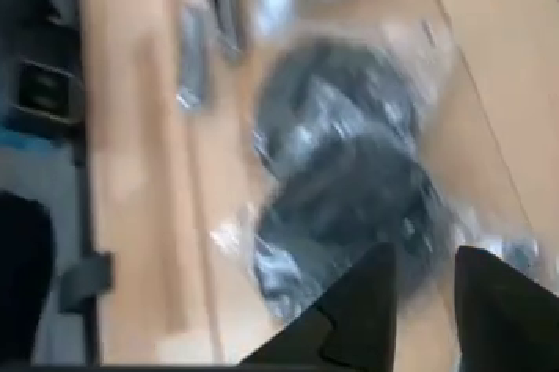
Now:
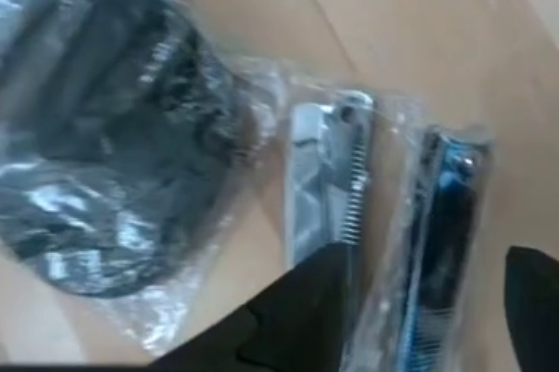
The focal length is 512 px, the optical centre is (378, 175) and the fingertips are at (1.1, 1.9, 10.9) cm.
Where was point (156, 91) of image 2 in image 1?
[393, 211]
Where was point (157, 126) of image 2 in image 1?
[385, 233]
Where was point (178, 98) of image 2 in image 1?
[406, 218]
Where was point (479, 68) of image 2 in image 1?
out of view
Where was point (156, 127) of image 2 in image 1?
[384, 233]
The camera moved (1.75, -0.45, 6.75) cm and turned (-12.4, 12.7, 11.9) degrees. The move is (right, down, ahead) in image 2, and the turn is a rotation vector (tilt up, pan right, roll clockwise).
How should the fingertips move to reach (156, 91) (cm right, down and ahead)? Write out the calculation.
Match in image 1: (393, 211)
Lens distortion: small
Without the rotation = (393, 211) rotated by (12.4, -12.7, -11.9) degrees = (274, 108)
Disparity in x = 274 − 156 = 118 px
Pixels from centre = 274 − 378 = -104 px
Depth = (focal length × move right − pixels from centre × move ahead) ÷ disparity = (512 × 1.75 − (-104) × 6.75) ÷ 118 = (896 − (-702)) ÷ 118 = 1598 ÷ 118 = 13.5 cm
Right of the camera = (x − centre x) × depth ÷ focal length = (156 − 378) × 13.5 ÷ 512 = -5.9 cm
Down from the camera = (y − centre y) × depth ÷ focal length = (91 − 175) × 13.5 ÷ 512 = -2.2 cm
From the fingertips = (right, down, depth) − fingertips = (-5.9, -2.2, 13.5) − (1.1, 1.9, 10.9) = (-7.0, -4.1, 2.6) cm
If I closed now, would that point be between the fingertips? no
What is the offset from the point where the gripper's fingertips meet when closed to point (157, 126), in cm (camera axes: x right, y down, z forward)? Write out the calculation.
Match in image 1: (385, 233)
Lens distortion: small
Without the rotation = (385, 233) rotated by (12.4, -12.7, -11.9) degrees = (271, 131)
Disparity in x = 271 − 157 = 114 px
Pixels from centre = 271 − 378 = -107 px
Depth = (focal length × move right − pixels from centre × move ahead) ÷ disparity = (512 × 1.75 − (-107) × 6.75) ÷ 114 = (896 − (-722.25)) ÷ 114 = 1618.25 ÷ 114 = 14.2 cm
Right of the camera = (x − centre x) × depth ÷ focal length = (157 − 378) × 14.2 ÷ 512 = -6.1 cm
Down from the camera = (y − centre y) × depth ÷ focal length = (126 − 175) × 14.2 ÷ 512 = -1.4 cm
From the fingertips = (right, down, depth) − fingertips = (-6.1, -1.4, 14.2) − (1.1, 1.9, 10.9) = (-7.2, -3.3, 3.3) cm
If I closed now, would that point be between the fingertips? no
